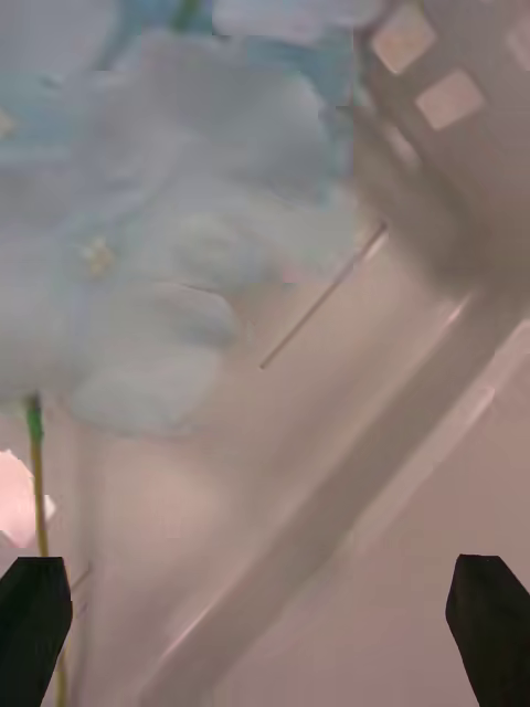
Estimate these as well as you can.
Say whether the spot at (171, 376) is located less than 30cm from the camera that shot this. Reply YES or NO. YES.
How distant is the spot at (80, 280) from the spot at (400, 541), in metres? 0.186m.
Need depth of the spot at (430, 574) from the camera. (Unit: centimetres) 21.8cm.
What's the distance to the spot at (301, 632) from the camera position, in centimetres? 20.5cm.
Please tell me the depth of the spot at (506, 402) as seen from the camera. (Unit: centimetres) 21.2cm.
